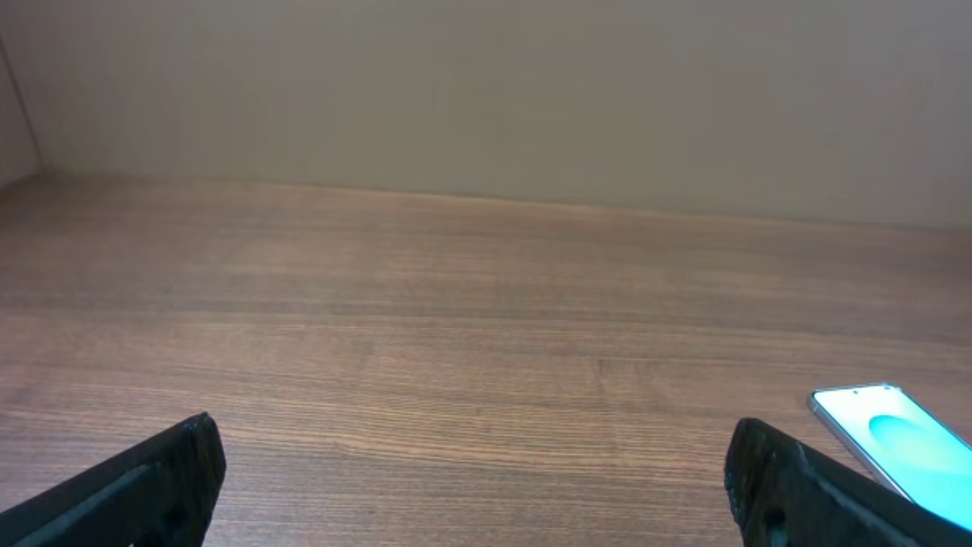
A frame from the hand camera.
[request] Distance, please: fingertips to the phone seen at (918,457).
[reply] 347 millimeters
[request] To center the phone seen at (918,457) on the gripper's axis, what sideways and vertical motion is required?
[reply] 260 millimeters right; 170 millimeters down
